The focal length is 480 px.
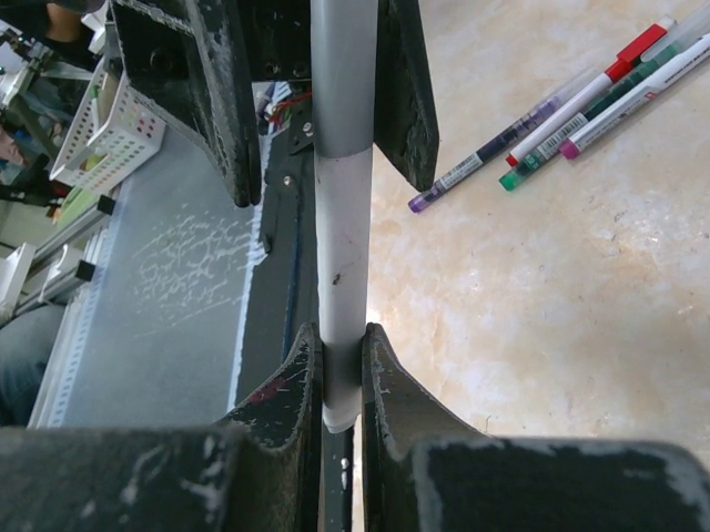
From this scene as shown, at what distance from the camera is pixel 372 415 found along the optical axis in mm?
84

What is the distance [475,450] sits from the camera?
34mm

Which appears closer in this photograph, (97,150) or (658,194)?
(658,194)

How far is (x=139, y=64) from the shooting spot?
0.424 ft

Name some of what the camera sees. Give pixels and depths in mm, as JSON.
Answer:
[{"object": "white pen", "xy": [343, 233], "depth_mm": 104}]

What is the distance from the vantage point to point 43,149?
9.691ft

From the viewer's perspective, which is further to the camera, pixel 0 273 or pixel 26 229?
pixel 26 229

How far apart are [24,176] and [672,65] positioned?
3540 millimetres

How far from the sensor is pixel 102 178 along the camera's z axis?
2.585 feet

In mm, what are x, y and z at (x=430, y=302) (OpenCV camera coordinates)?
(48, 23, 304)

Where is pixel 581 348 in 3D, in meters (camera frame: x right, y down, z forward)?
(0.112, 0.041, 0.233)

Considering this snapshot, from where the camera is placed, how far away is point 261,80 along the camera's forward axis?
0.499ft

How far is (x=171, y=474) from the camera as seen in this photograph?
32 mm

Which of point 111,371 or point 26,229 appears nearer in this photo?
point 111,371

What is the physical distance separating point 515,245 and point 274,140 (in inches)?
12.39

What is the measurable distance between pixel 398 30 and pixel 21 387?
0.896 metres

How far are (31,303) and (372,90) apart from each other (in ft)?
2.942

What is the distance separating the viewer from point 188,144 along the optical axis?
673 mm
